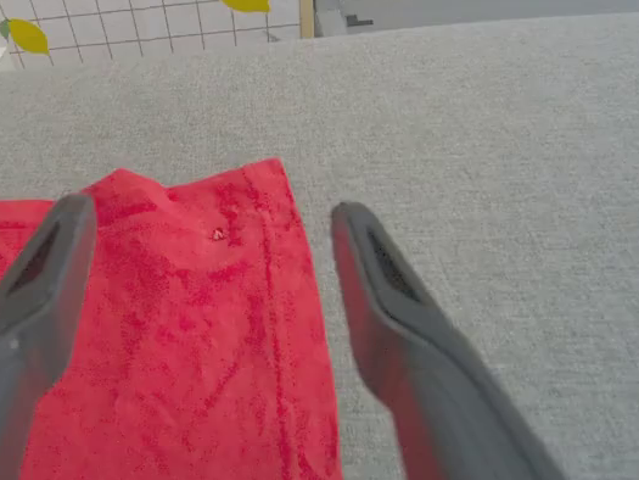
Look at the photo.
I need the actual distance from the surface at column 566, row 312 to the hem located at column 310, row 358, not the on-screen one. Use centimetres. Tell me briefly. Just about 8.7 centimetres.
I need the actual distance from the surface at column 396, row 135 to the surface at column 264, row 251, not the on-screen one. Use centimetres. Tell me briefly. Just about 10.0 centimetres.
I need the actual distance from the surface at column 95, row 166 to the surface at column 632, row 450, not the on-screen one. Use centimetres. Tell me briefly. Just about 23.0 centimetres.
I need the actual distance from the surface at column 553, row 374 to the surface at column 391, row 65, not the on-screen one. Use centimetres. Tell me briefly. Just about 20.6 centimetres.
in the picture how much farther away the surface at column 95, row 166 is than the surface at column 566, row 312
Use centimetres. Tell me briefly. 5.4 centimetres.
